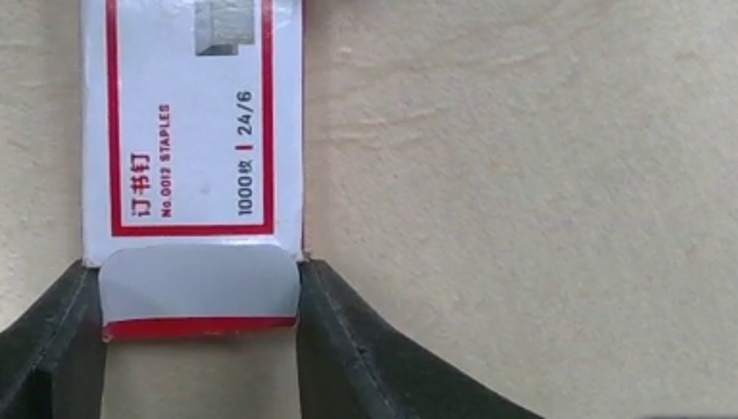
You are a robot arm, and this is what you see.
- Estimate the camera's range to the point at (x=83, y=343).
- Approx. 10.6 cm.
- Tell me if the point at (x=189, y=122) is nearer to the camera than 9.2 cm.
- Nope.
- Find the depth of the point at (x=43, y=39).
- Approx. 14.2 cm.
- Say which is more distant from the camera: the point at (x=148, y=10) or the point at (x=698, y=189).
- The point at (x=698, y=189).
